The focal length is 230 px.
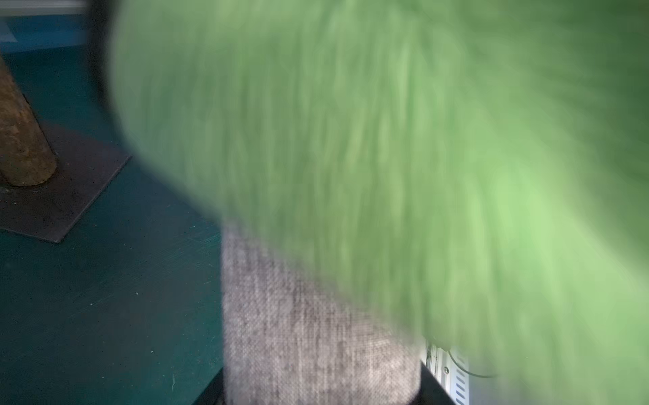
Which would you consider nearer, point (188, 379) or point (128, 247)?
point (188, 379)

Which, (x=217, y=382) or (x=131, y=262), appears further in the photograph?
(x=131, y=262)

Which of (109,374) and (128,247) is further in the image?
(128,247)

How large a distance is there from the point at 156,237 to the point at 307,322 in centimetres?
29.8

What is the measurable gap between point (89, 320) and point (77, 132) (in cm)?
23.2

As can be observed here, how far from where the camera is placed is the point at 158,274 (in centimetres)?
26.0

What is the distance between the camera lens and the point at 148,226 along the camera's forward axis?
0.28 metres

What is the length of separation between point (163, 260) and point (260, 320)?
0.28m

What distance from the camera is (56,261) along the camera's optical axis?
22.8cm

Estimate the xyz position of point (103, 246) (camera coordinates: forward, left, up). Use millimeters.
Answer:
(251, 241, -31)

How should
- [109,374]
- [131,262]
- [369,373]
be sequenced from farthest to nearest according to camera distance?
[131,262], [109,374], [369,373]

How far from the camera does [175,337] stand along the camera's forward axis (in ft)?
0.79

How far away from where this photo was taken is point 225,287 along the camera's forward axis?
0.06 m

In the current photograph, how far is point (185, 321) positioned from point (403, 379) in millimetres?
266

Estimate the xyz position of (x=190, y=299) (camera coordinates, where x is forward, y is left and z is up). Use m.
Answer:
(0.263, 0.151, -0.090)

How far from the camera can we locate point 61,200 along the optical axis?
9.94 inches

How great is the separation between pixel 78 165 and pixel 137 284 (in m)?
0.16

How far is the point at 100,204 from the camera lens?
269 millimetres

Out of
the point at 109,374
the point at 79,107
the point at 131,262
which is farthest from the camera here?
the point at 79,107

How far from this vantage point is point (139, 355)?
0.22 metres

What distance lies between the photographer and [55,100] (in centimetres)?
30.4

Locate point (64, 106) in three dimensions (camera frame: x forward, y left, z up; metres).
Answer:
(0.305, 0.345, 0.139)

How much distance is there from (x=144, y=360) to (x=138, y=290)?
0.220ft
